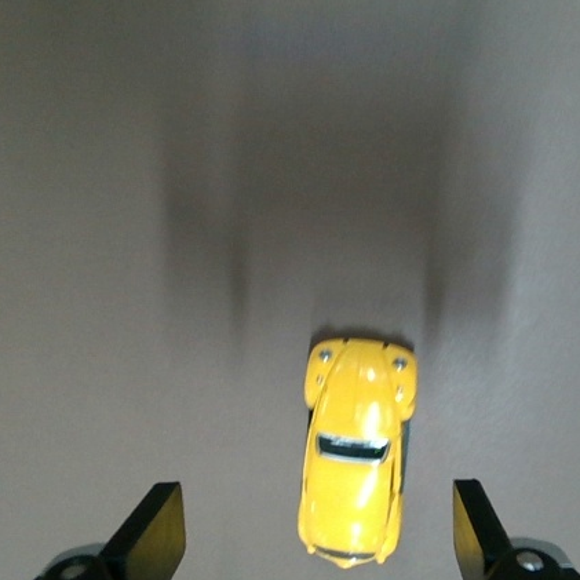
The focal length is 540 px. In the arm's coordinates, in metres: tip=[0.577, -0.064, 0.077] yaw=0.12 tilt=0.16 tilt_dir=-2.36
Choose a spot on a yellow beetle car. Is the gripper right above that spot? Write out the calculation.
Yellow beetle car: at (356, 449)
Going straight down, the gripper lands at: (338, 434)
Offset right in the image ≈ 0.006 m
Offset up in the image ≈ -0.005 m
Image right, in the arm's axes = (cos(yaw), sin(yaw)) = (cos(0.12), sin(0.12)) = (0.993, 0.120)
Image up, in the arm's axes = (-sin(yaw), cos(yaw)) = (-0.120, 0.993)
Move = offset right × image right + offset up × image up = 0.006 × (0.993, 0.120) + (-0.005) × (-0.120, 0.993) = (0.007, -0.004) m
Goal = tip + move = (0.577, -0.064) + (0.007, -0.004) = (0.584, -0.068) m
Distance to move = √(0.007² + (-0.004)²) = 0.008 m
Lined up (within 0.02 m)? 0.008 < 0.02, so yes
